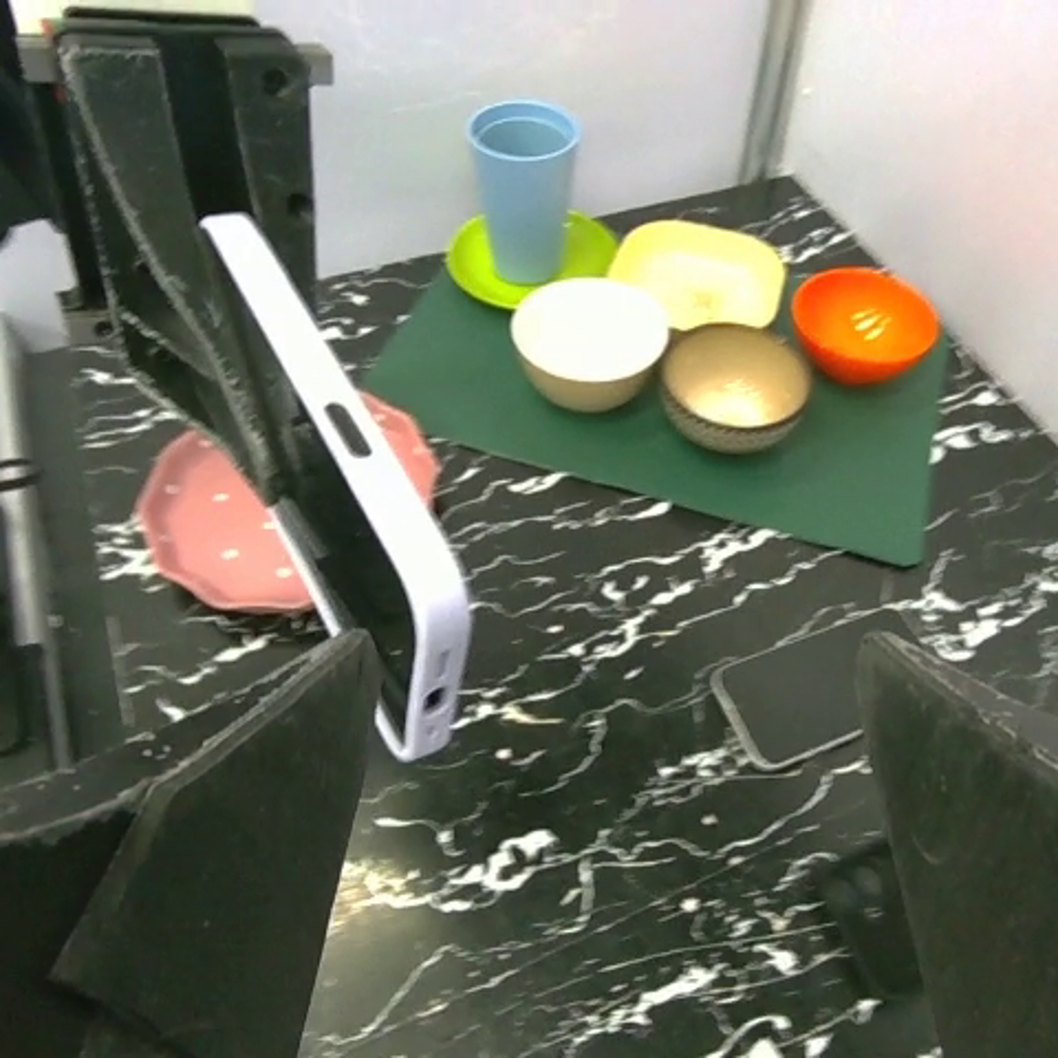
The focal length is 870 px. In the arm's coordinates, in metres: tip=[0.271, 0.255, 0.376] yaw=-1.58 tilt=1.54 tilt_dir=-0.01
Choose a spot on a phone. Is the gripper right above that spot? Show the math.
Phone: at (785, 695)
Going straight down, the gripper lands at: (558, 1021)
Gap right in the image: about 0.133 m
Gap up in the image: about 0.181 m
Image right, in the arm's axes = (cos(yaw), sin(yaw)) = (cos(-1.58), sin(-1.58)) = (-0.009, -1.000)
Image up, in the arm's axes = (-sin(yaw), cos(yaw)) = (1.000, -0.009)
Move = gap right * image right + gap up * image up = 0.133 * (-0.009, -1.000) + 0.181 * (1.000, -0.009) = (0.180, -0.135) m
New position = tip + move = (0.271, 0.255) + (0.180, -0.135) = (0.451, 0.120) m
Length of the move = sqrt(0.180^2 + (-0.135)^2) = 0.225 m
Lined up (within 0.02 m)? 0.225 >= 0.02, so no
